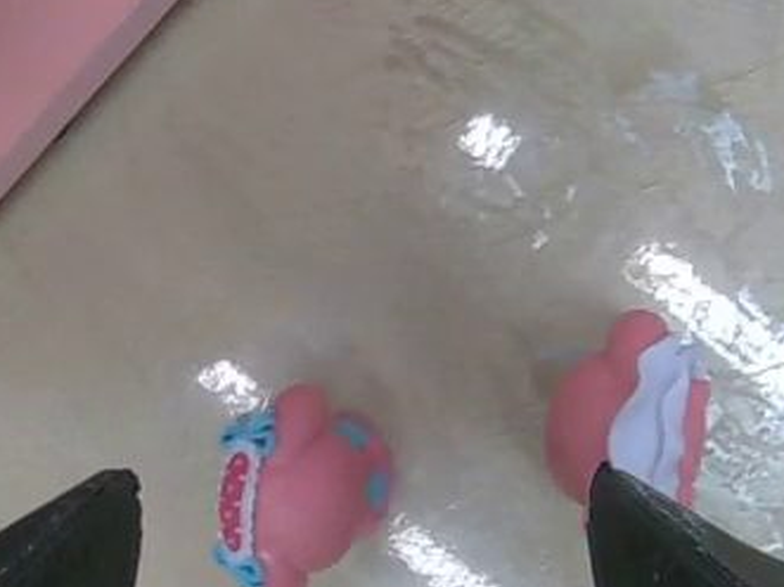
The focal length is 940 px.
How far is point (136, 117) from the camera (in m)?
0.297
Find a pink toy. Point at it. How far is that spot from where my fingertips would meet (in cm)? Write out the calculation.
Where the fingertips would meet: at (360, 486), depth: about 14.9 cm
Pink toy: at (306, 488), depth: about 23.6 cm
Ahead = object depth - fingertip depth = 23.6 - 14.9 = 8.7 cm
Right of the fingertips: about -1.4 cm
Down from the fingertips: about 1.1 cm
Straight-line distance = sqrt(ahead^2 + right^2 + down^2) = sqrt(8.7^2 + (-1.4)^2 + 1.1^2) = 8.9 cm
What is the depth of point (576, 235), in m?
0.267
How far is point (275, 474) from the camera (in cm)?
23.5
